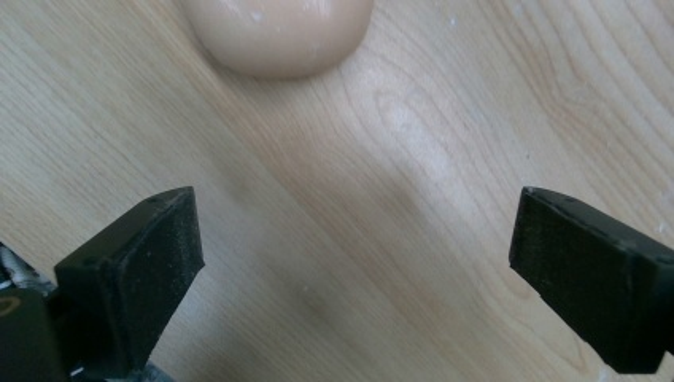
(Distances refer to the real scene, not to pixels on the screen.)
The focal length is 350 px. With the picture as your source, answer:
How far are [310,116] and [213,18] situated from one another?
1.61 inches

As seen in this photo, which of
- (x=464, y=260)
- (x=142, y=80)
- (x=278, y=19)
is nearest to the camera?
(x=278, y=19)

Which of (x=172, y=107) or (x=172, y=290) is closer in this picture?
(x=172, y=290)

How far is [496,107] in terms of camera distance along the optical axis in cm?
12.4

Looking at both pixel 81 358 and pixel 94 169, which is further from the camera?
pixel 94 169

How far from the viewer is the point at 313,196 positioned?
0.401 ft

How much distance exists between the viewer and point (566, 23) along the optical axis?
0.121 m

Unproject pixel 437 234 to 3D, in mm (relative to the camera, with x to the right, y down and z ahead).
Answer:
(38, 17, 129)

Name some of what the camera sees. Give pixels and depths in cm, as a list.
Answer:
- soap [278, 31]: 9.1 cm

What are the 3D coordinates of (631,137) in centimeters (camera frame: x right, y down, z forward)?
(11.3, -2.0, 13.1)

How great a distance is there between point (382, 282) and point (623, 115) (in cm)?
11.1

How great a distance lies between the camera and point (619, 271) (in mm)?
63

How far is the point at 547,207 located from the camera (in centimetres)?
7.9

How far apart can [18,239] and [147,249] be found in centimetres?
8.2

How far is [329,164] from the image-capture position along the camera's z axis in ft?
0.397

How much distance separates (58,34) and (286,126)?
74 mm

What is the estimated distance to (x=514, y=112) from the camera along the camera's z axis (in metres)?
0.125

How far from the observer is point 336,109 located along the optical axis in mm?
118
